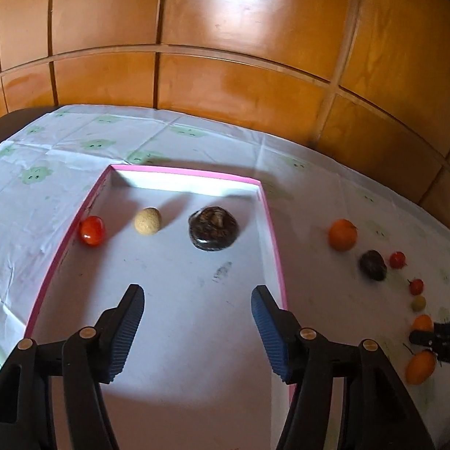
Let's figure out how wide the dark round fruit located at (213, 229) is.
47mm
Any idea how far the red fruit located at (91, 230) is from the dark round fruit located at (213, 229)?
113mm
